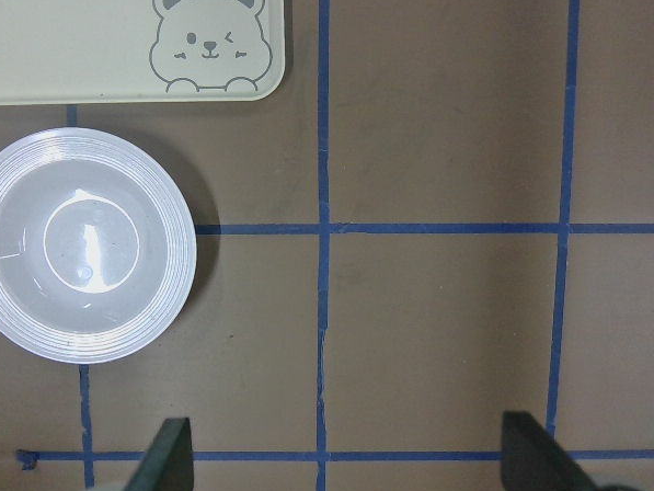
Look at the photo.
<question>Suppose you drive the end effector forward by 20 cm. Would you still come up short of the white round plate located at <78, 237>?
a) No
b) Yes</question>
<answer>b)</answer>
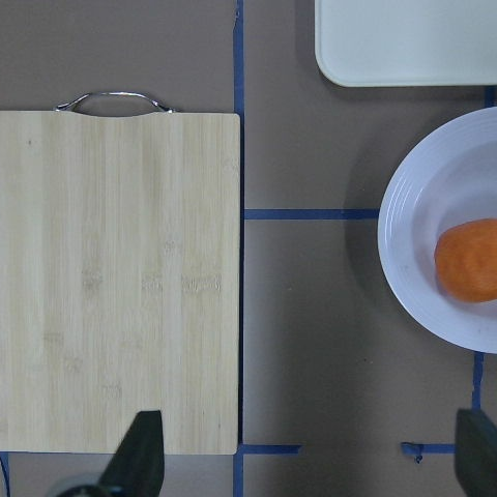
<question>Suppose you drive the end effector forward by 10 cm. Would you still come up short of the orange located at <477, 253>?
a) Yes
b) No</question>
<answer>a)</answer>
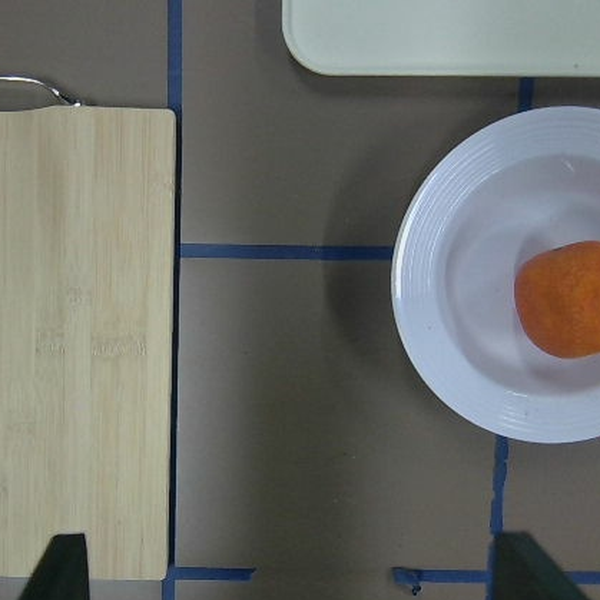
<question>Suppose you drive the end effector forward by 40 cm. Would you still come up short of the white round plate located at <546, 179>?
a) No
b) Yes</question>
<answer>a)</answer>
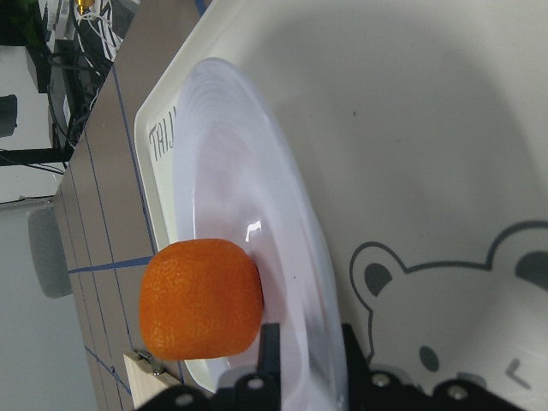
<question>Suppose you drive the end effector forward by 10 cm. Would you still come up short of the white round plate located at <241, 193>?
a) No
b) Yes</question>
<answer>a)</answer>
